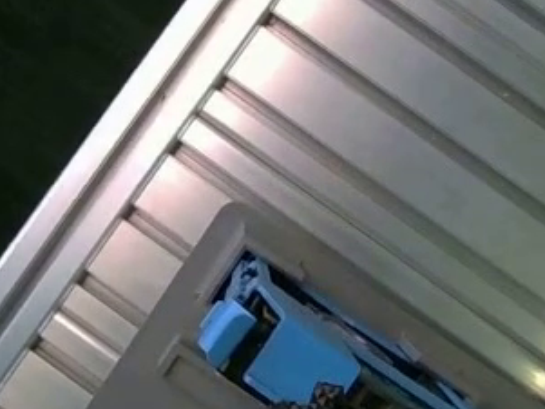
[request] which one is more distant the blue bracket at <283, 361> or the point at <104, 315>
[A] the point at <104, 315>
[B] the blue bracket at <283, 361>
[reply] [A] the point at <104, 315>
[request] Estimate how far from the lens the point at <312, 319> is.
[A] 22.5 centimeters
[B] 11.8 centimeters
[reply] [A] 22.5 centimeters
[request] Can you tell if the point at <133, 203> is more than 20 centimeters away from the camera?
[A] No
[B] Yes
[reply] [B] Yes
[request] If you stretched a string from the blue bracket at <283, 361> straight to the point at <312, 319>, how long would it be?
[reply] 2.5 centimeters
